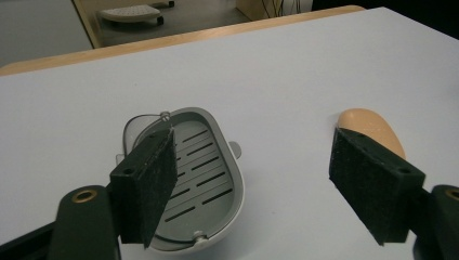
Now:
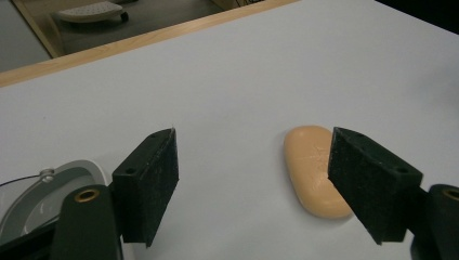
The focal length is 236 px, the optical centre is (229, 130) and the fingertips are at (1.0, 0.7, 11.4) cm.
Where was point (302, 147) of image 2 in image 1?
[354, 127]
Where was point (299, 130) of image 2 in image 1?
[349, 112]
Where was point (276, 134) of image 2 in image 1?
[327, 117]
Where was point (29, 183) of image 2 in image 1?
[152, 120]
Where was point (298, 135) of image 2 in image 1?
[349, 117]
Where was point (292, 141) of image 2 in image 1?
[344, 121]
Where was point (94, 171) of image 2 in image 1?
[209, 118]
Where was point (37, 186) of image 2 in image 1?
[158, 123]
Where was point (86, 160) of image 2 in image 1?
[199, 108]
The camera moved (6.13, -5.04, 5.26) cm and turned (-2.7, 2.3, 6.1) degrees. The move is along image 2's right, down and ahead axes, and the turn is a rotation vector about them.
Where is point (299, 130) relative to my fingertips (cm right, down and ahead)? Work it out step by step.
In image 1: (349, 112)
Lens distortion: small
With the camera's turn undone = (349, 112) rotated by (2.7, -2.3, -6.1) degrees = (335, 89)
Shift in y = 89 - 130 = -41 px
Pixels from centre = 89 - 130 = -41 px
Depth = (focal length * move down - pixels from centre * move ahead) / shift = (236 * (-5.04) - (-41) * 5.26) / (-41) = (-1189.44 - (-215.66)) / (-41) = -973.78 / (-41) = 23.8 cm
Right of the camera = (x - centre x) * depth / focal length = (299 - 229) * 23.8 / 236 = 7.1 cm
Down from the camera = (y - centre y) * depth / focal length = (130 - 130) * 23.8 / 236 = 0.0 cm
From the fingertips = (right, down, depth) - fingertips = (7.1, 0.0, 23.8) - (1.0, 0.7, 11.4) = (6.1, -0.7, 12.4) cm
Between the fingers? no
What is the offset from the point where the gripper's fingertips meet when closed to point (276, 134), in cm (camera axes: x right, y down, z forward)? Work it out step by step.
In image 1: (327, 117)
Lens distortion: small
With the camera's turn undone = (327, 117) rotated by (2.7, -2.3, -6.1) degrees = (314, 96)
Shift in x = 314 - 276 = 38 px
Pixels from centre = 314 - 229 = 85 px
Depth = (focal length * move right - pixels from centre * move ahead) / shift = (236 * 6.13 - 85 * 5.26) / 38 = (1446.68 - 447.1) / 38 = 999.58 / 38 = 26.3 cm
Right of the camera = (x - centre x) * depth / focal length = (276 - 229) * 26.3 / 236 = 5.2 cm
Down from the camera = (y - centre y) * depth / focal length = (134 - 130) * 26.3 / 236 = 0.4 cm
From the fingertips = (right, down, depth) - fingertips = (5.2, 0.4, 26.3) - (1.0, 0.7, 11.4) = (4.2, -0.3, 14.9) cm
Between the fingers? no
